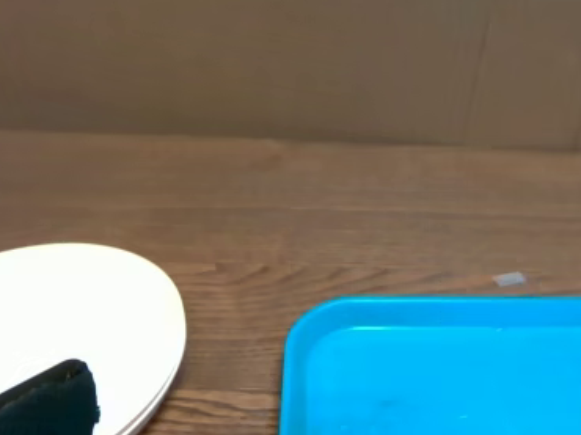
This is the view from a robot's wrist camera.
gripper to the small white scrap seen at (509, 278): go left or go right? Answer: right
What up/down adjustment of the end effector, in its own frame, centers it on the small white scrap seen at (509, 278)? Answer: down: 15.5 cm
